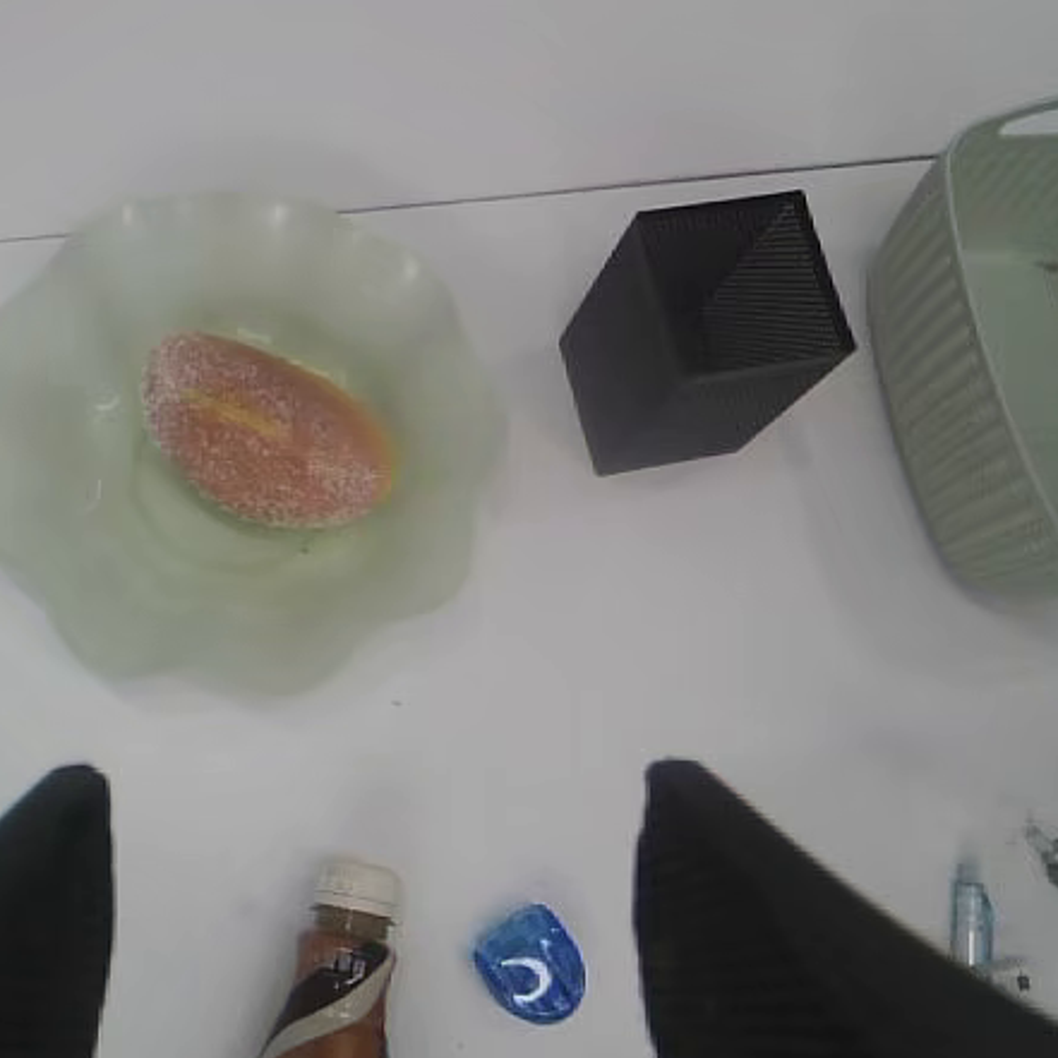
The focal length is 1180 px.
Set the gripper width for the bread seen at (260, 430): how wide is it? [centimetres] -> 6.5 centimetres
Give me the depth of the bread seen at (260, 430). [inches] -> 18.3 inches
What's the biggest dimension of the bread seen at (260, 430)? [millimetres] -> 110 millimetres
